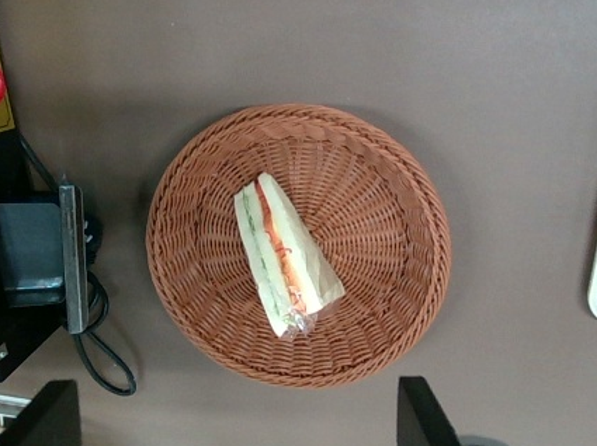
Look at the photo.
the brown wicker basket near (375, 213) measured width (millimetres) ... 289
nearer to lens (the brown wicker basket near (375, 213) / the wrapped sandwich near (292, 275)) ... wrapped sandwich
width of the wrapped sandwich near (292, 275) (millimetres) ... 64
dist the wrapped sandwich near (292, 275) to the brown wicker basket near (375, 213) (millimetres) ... 120
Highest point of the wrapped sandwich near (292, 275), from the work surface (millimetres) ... 130
